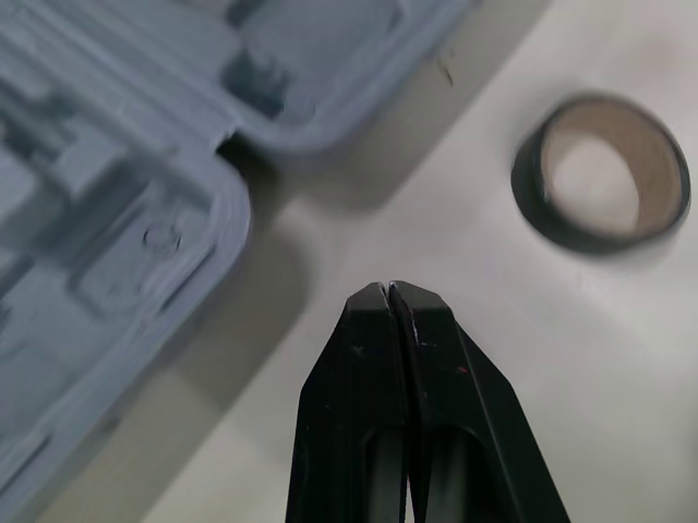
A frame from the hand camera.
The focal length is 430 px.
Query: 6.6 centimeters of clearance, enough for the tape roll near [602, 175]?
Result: Yep
